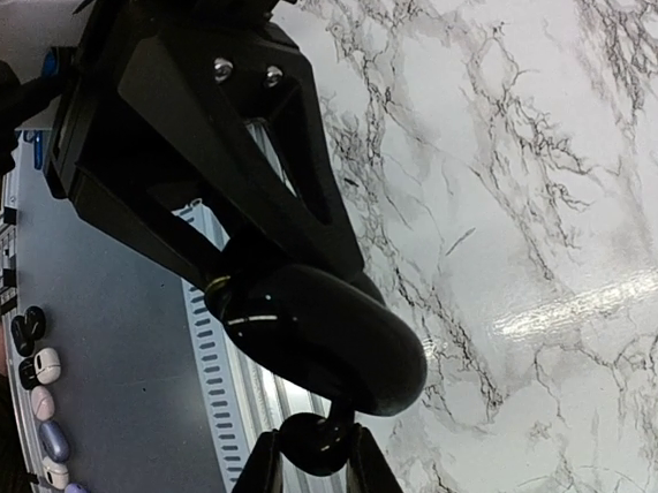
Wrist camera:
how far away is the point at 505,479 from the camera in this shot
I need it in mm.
234 millimetres
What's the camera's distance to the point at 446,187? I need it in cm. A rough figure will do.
28 centimetres
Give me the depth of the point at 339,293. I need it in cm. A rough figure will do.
8 centimetres
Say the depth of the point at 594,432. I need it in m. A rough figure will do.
0.22 metres
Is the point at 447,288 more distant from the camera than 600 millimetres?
No
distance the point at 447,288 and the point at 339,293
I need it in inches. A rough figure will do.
8 inches
